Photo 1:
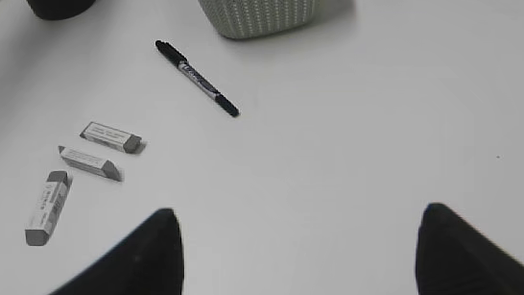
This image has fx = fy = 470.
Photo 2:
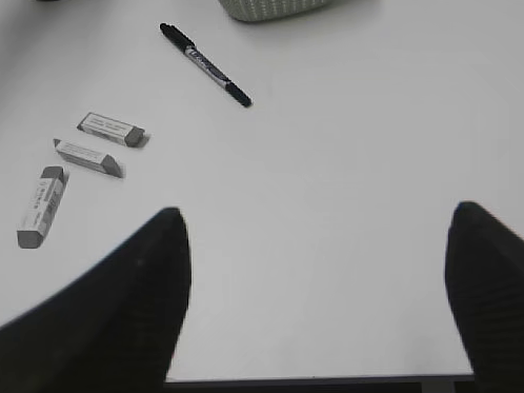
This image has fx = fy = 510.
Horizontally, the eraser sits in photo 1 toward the left.
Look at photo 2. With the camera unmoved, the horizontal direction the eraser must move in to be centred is right.
